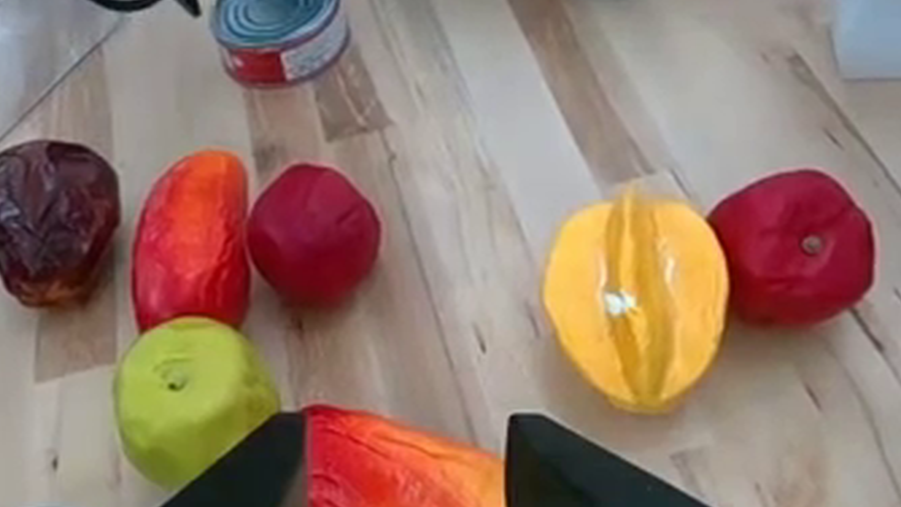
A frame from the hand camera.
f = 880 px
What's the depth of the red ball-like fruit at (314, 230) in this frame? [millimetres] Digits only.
409
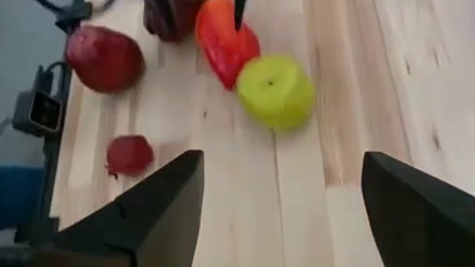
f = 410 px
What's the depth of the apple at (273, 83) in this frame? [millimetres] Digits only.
364
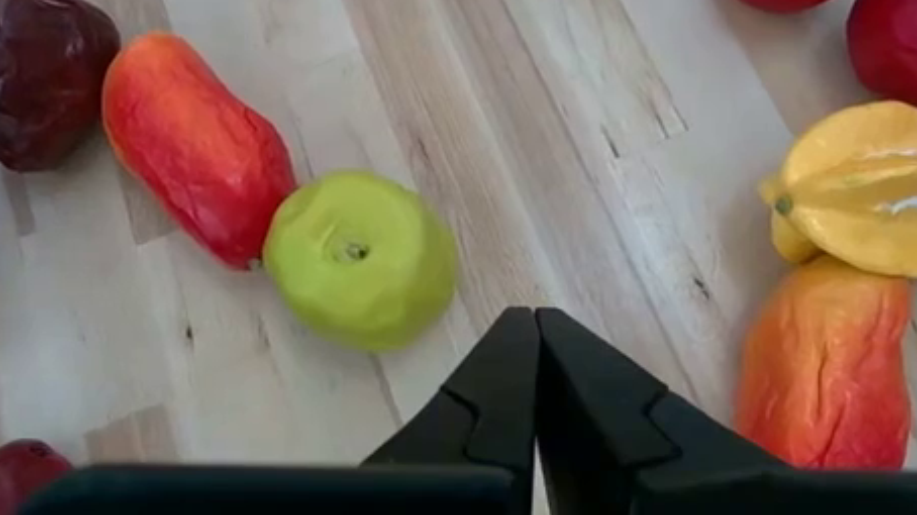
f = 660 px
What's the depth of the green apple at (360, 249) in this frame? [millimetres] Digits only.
240
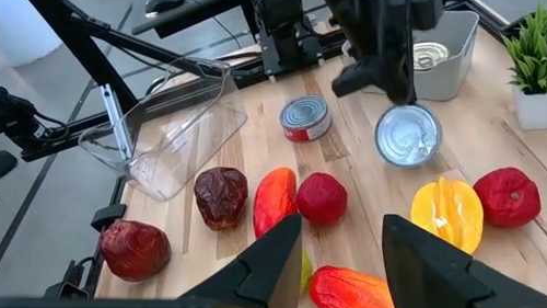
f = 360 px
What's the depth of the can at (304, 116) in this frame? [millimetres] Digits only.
581
